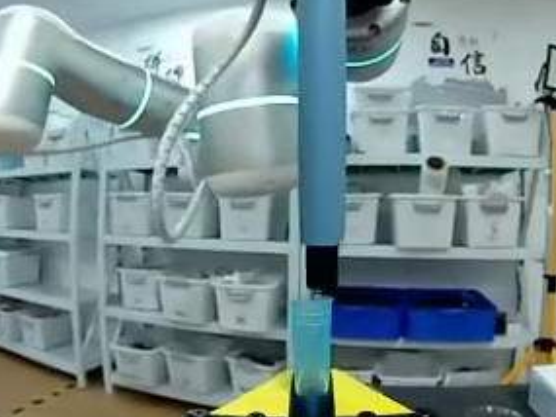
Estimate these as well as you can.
(1) What is the distance between the camera and point column 461, row 380? Reply in plain English.
Solution: Depth: 182 centimeters.
(2) From this vantage point, how far off is point column 484, row 412? Reply in plain English.
Solution: I'd estimate 38 centimeters.
(3) Please compute the straight-line distance between point column 480, row 168 and point column 449, row 75. Reply in plain English.
Solution: roughly 67 centimeters
(4) Camera distance of point column 480, row 168? Reply in plain English.
Solution: Approximately 195 centimeters.
(5) Which object has the greater depth, point column 449, row 75 or point column 0, row 304? Reply in plain English.
Solution: Point column 0, row 304, by depth.
(6) Tell me how far into the scene point column 4, row 182 sits, measured from the camera. Reply in plain English.
Solution: I'd estimate 311 centimeters.
(7) Is it more than 100 centimeters from the camera to point column 0, row 164? Answer yes or no.
Solution: Yes.
